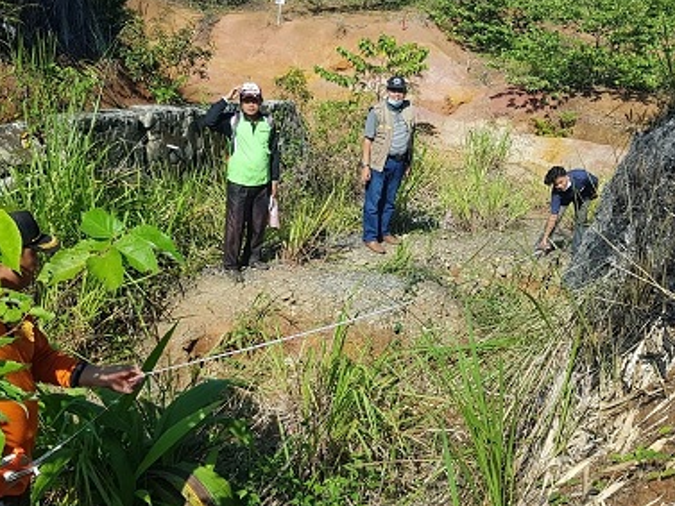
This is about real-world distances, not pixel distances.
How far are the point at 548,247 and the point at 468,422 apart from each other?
12.3 ft

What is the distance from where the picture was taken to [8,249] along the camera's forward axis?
1.61 metres

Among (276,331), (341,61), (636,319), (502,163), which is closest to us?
(636,319)

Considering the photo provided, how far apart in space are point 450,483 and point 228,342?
2.24m

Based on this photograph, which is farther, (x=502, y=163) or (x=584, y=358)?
(x=502, y=163)

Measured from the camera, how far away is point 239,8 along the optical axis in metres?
14.2

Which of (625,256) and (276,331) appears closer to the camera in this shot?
(625,256)

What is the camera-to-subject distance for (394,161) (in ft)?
22.1

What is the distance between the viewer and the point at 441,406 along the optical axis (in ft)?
12.4

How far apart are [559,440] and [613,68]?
10.7 m

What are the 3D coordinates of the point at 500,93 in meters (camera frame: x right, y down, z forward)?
(2.37, -2.32, 12.69)

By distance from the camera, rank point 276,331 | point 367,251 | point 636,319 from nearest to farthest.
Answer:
point 636,319 → point 276,331 → point 367,251

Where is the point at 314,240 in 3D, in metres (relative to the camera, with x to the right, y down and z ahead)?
(-0.18, -0.10, 6.67)

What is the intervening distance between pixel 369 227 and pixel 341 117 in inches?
99.5

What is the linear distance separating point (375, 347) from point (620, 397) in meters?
2.08

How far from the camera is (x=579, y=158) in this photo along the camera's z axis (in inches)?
400

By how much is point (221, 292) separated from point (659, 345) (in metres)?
3.22

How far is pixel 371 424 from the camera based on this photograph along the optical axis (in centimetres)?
383

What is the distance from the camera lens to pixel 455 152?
420 inches

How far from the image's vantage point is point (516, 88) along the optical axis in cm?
1275

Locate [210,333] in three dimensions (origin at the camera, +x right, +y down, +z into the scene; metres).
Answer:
(-0.79, 0.50, 5.32)

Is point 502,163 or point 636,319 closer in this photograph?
point 636,319

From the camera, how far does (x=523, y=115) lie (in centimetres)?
1219
